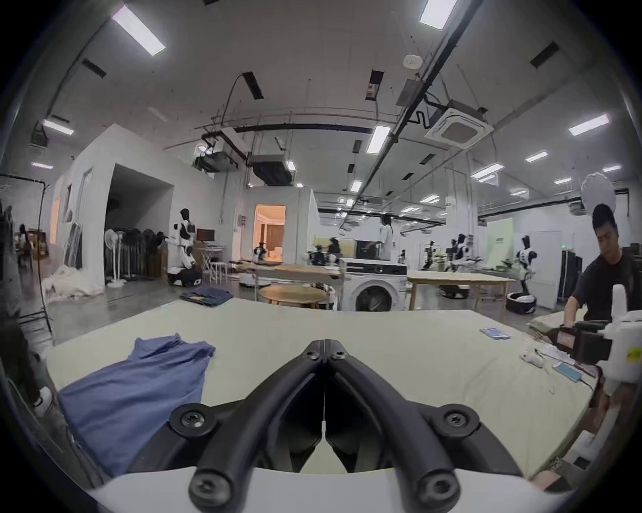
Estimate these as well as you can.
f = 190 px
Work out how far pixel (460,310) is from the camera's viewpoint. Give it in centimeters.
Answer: Roughly 112.1 centimeters.
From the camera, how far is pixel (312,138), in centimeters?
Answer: It's about 648.0 centimeters away.
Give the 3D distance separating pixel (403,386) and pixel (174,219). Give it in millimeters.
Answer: ~5528 millimeters
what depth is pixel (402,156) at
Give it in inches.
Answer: 277.3 inches, roughly.
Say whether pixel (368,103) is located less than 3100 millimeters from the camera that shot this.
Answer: No.
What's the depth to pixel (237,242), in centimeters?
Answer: About 615.1 centimeters.
